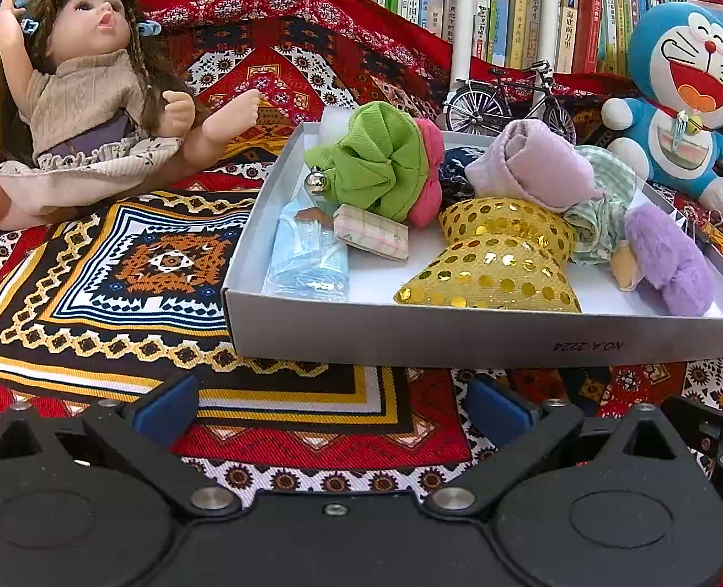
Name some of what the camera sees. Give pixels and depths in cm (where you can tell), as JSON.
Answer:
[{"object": "shallow white box", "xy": [475, 332], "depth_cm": 15.1}, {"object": "lilac sock roll", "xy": [535, 167], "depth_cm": 20.2}, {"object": "doll", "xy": [84, 114], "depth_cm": 21.8}, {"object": "gold sequin pouch", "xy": [491, 262], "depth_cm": 17.0}, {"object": "blue cat plush", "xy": [685, 91]}, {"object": "blue packet", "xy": [307, 260], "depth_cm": 20.0}]

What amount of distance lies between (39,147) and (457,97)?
394mm

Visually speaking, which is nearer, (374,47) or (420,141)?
(420,141)

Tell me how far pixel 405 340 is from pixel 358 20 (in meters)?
0.370

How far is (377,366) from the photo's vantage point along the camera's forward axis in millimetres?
166

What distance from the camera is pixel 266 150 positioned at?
13.50 inches

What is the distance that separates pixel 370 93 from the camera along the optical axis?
0.412 metres

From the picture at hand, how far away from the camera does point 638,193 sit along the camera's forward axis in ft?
0.955

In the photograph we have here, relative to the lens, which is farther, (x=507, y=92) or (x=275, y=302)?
(x=507, y=92)

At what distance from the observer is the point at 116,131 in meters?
0.236

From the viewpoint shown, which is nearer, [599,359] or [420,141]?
[599,359]

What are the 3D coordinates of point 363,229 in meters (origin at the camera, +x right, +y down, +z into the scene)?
(0.001, -0.034, 0.213)

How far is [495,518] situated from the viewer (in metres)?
0.055

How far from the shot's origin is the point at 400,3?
1.242 ft

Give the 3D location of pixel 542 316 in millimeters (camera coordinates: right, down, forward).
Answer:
(69, 9, 145)

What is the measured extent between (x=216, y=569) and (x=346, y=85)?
1.437 feet

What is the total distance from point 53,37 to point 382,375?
0.333 metres

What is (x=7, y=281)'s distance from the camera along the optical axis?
0.179m
